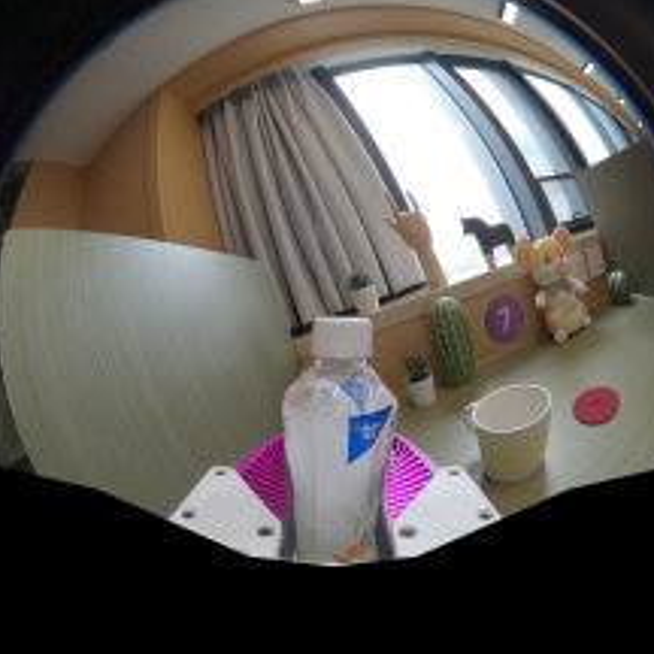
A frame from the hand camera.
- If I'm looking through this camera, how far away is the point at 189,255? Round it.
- 33 centimeters
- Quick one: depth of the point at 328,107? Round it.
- 88 centimeters
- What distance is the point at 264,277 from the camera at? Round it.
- 58 centimeters
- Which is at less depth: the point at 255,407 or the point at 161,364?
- the point at 161,364
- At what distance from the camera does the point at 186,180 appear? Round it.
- 81 centimeters
